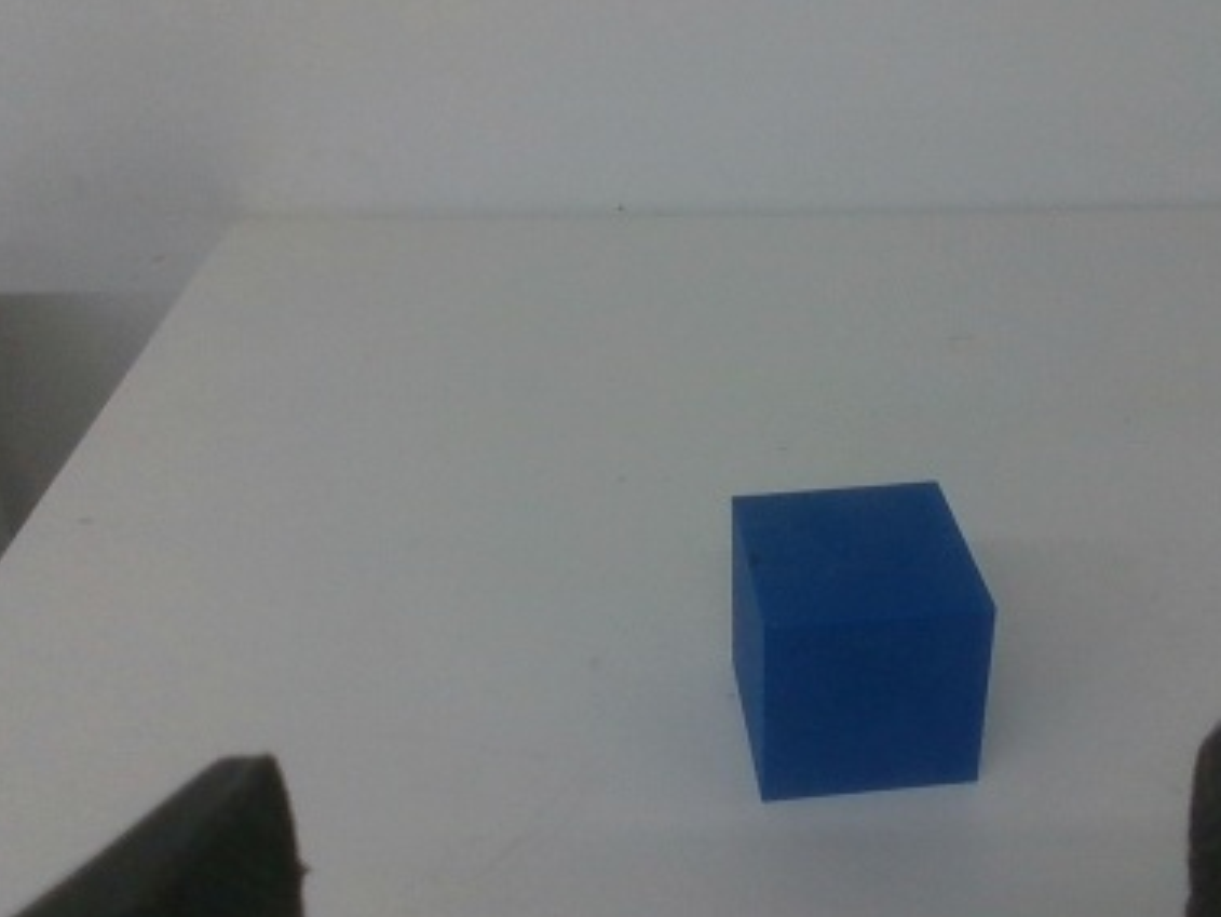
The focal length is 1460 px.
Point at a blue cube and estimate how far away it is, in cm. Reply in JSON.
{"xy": [856, 636], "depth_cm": 30.9}
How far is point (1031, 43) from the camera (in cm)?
59.9
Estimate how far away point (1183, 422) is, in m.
0.480
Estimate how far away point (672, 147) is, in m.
0.624
